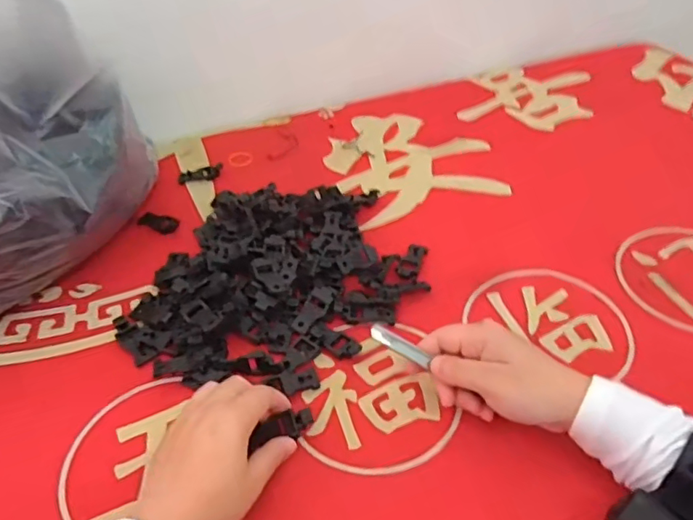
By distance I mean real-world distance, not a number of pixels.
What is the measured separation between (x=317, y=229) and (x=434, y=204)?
5.41 inches

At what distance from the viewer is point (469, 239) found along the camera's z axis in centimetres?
58.0

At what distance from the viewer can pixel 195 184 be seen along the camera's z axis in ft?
2.22

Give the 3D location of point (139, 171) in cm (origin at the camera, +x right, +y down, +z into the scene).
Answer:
(-21.8, -9.4, 58.4)

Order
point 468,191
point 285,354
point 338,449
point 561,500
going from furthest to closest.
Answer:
point 468,191
point 285,354
point 338,449
point 561,500

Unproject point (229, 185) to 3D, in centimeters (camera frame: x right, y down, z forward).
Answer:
(-14.2, -9.0, 67.0)

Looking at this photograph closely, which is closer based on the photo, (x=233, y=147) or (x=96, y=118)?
(x=96, y=118)

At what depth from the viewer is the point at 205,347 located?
459mm

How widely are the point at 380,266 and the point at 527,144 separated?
0.996 feet

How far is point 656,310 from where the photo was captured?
1.645 feet

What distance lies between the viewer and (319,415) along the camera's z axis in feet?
1.43

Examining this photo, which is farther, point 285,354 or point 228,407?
point 285,354

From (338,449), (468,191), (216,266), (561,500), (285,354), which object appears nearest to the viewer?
(561,500)

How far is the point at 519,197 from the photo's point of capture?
630mm

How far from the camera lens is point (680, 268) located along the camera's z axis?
1.754 ft

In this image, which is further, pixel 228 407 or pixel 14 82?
pixel 14 82

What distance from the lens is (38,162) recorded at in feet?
1.56

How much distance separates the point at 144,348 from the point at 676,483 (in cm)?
40.4

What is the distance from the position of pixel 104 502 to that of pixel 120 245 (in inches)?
11.37

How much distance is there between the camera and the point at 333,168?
2.283 feet

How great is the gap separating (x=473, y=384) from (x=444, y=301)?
0.13 metres

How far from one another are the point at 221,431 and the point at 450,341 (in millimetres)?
176

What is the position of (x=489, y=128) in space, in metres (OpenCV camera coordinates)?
(0.193, -0.177, 0.746)
